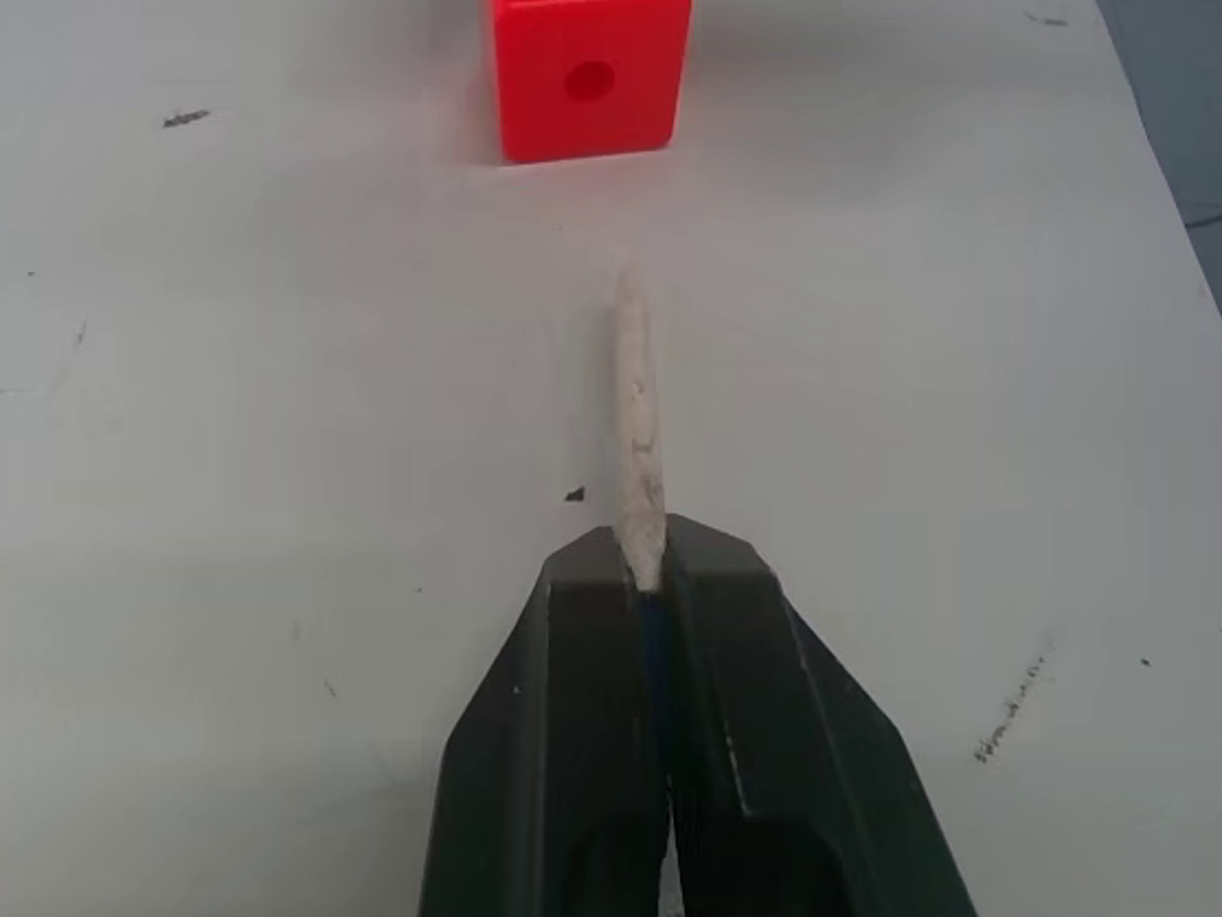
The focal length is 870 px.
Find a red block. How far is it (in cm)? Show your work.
Location: (584, 44)
Endpoints: (492, 55), (686, 39)
Apparent span = √((686 − 492)² + (55 − 39)²) = 195 px
True span ≈ 3.0 cm
Distance = focal length × true span ÷ apparent span = 870 × 3.0 ÷ 195 = 13.4 cm
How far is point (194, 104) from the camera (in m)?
0.158
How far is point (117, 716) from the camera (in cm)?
10.6
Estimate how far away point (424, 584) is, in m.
0.114
